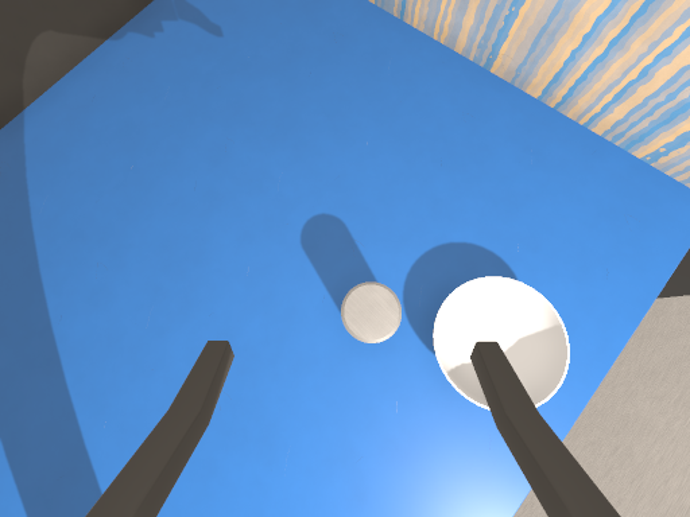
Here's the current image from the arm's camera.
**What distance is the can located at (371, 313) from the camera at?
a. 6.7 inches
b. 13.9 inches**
b

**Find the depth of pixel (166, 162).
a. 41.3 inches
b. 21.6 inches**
b

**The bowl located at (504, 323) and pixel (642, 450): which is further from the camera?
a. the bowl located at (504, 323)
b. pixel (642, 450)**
b

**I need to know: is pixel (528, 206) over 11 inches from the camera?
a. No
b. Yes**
b

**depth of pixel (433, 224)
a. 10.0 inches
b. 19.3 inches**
b

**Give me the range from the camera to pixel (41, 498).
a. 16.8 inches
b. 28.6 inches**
a

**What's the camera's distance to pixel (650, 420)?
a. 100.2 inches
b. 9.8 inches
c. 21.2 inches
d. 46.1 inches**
c

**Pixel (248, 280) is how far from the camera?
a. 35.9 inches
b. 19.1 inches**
b

